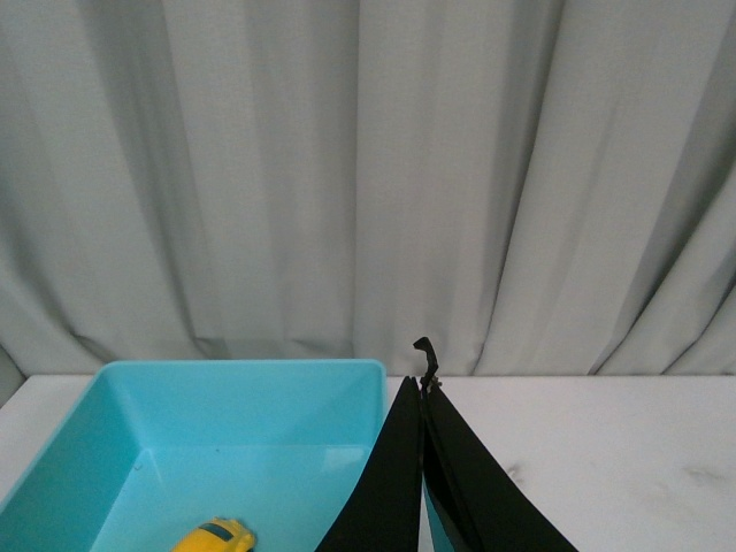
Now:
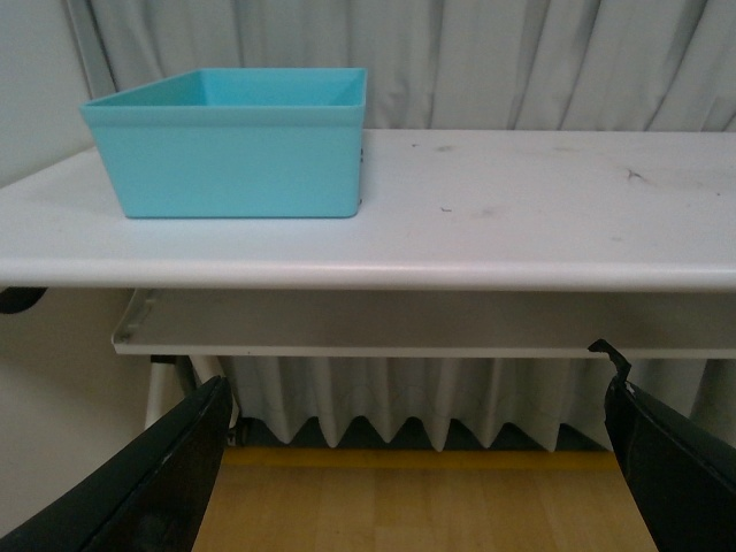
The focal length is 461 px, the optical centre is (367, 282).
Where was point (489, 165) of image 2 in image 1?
hidden
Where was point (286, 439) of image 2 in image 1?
hidden
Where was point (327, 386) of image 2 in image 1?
hidden
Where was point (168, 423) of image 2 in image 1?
on the gripper
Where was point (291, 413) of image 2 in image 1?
hidden
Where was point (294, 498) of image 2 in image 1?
out of view
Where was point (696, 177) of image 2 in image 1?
out of view
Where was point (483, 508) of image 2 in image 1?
out of view
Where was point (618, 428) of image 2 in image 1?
on the gripper
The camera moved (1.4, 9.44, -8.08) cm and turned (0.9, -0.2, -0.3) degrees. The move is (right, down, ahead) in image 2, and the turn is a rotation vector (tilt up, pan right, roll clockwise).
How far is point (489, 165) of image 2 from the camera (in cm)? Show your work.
Match in image 1: hidden, so can't triangulate
Depth by eye ≈ 57.5 cm
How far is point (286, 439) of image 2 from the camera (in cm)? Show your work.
Match in image 1: hidden, so can't triangulate
Depth by eye ≈ 94.4 cm
